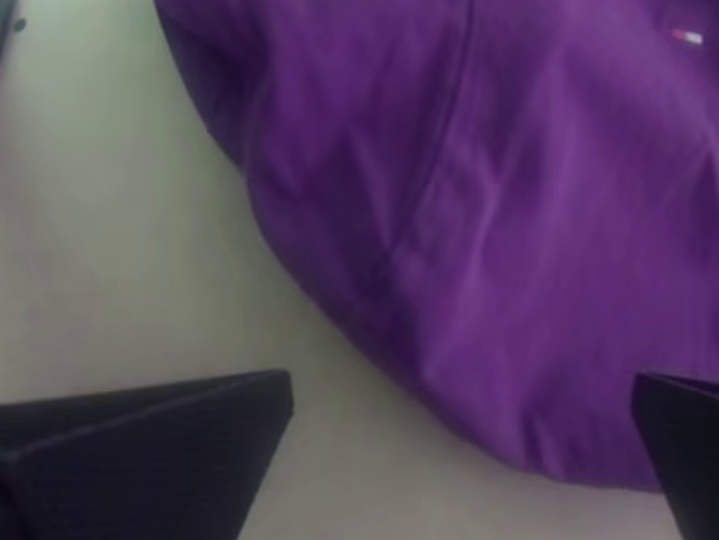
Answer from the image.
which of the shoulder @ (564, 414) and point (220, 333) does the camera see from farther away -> point (220, 333)
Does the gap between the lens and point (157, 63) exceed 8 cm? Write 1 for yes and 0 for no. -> 1
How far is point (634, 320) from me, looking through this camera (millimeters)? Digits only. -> 131
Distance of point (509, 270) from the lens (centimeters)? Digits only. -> 12.7
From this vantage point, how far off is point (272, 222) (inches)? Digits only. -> 5.1
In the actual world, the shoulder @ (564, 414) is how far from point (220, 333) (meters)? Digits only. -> 0.107
